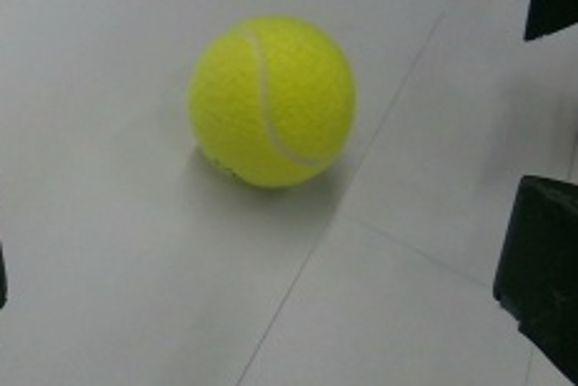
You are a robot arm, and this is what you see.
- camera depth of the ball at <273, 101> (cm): 19.2
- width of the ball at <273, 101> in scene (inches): 2.5
